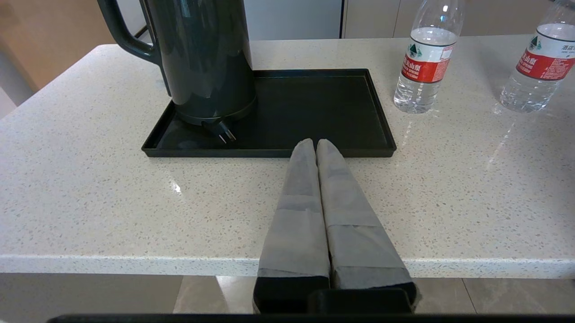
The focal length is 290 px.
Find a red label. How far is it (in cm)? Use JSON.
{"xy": [541, 67], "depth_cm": 41.2}
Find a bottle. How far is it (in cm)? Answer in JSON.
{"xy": [438, 23], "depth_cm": 37.9}
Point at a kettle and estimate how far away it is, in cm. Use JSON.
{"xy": [198, 50], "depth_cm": 38.3}
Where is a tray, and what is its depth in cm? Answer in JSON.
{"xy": [318, 103], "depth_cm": 49.8}
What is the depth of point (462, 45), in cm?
66.0
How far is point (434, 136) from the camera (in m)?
0.432
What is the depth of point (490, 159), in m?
0.392
